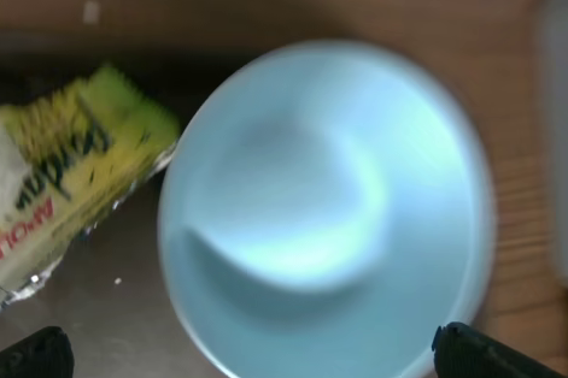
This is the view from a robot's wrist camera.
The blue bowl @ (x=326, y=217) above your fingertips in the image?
Yes.
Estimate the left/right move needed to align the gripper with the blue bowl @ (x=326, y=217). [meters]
0.035 m right.
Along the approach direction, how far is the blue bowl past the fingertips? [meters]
0.084 m.
